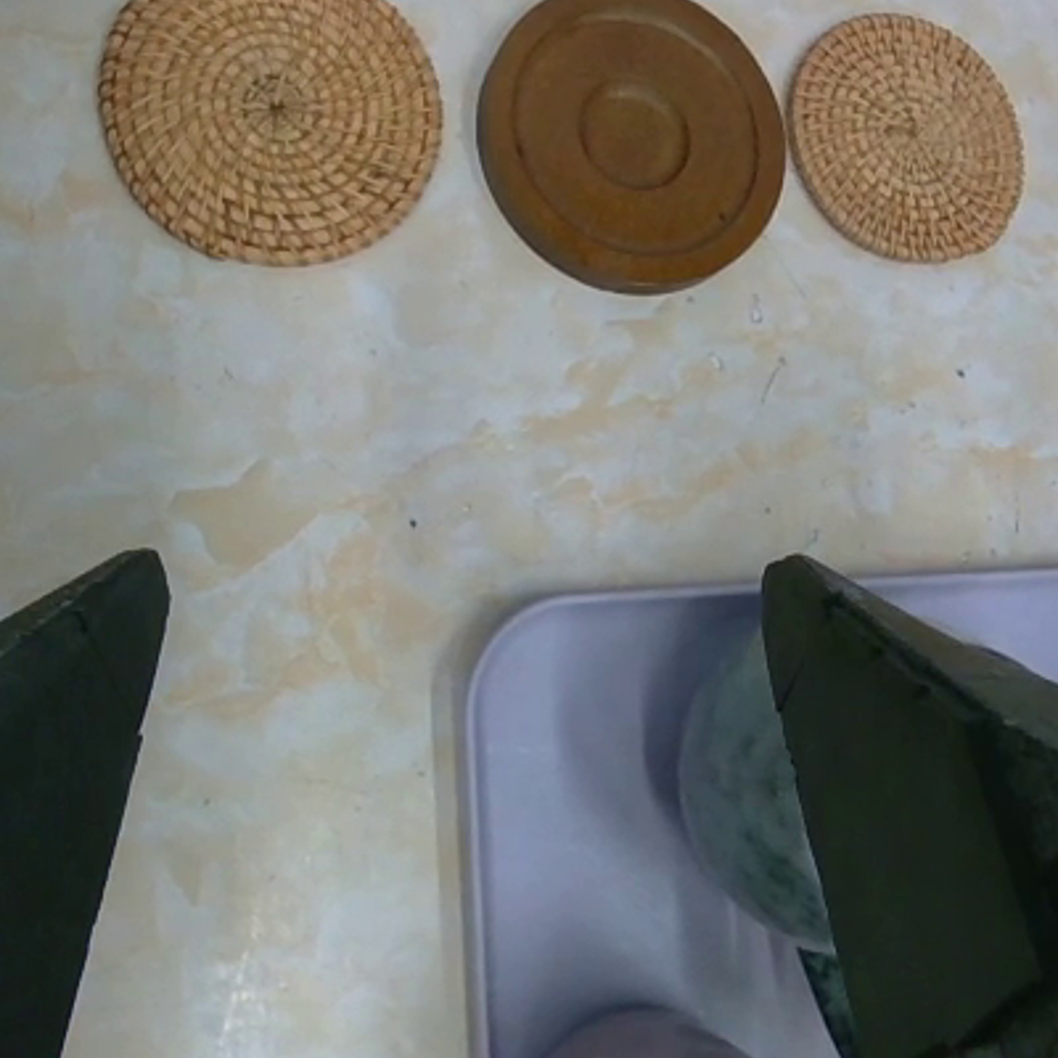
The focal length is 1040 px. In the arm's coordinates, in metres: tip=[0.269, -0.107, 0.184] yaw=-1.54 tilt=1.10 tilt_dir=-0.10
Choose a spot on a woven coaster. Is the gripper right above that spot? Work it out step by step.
Woven coaster: at (265, 88)
Where the gripper would land: (339, 627)
Offset right in the image ≈ -0.028 m
Offset up in the image ≈ 0.166 m
Image right, in the arm's axes = (cos(yaw), sin(yaw)) = (cos(-1.54), sin(-1.54)) = (0.031, -1.000)
Image up, in the arm's axes = (-sin(yaw), cos(yaw)) = (1.000, 0.031)
Move = offset right × image right + offset up × image up = -0.028 × (0.031, -1.000) + 0.166 × (1.000, 0.031) = (0.165, 0.033) m
New position = tip + move = (0.269, -0.107) + (0.165, 0.033) = (0.434, -0.074) m
Length of the move = √(0.165² + 0.033²) = 0.168 m
Lined up (within 0.02 m)? 0.168 ≥ 0.02, so no
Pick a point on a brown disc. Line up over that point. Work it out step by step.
Brown disc: at (630, 115)
Where the gripper would land: (339, 627)
Offset right in the image ≈ 0.093 m
Offset up in the image ≈ 0.171 m
Image right, in the arm's axes = (cos(yaw), sin(yaw)) = (cos(-1.54), sin(-1.54)) = (0.031, -1.000)
Image up, in the arm's axes = (-sin(yaw), cos(yaw)) = (1.000, 0.031)
Move = offset right × image right + offset up × image up = 0.093 × (0.031, -1.000) + 0.171 × (1.000, 0.031) = (0.174, -0.088) m
New position = tip + move = (0.269, -0.107) + (0.174, -0.088) = (0.443, -0.195) m
Length of the move = √(0.174² + (-0.088)²) = 0.195 m
Already lined up (within 0.02 m)? 0.195 ≥ 0.02, so no
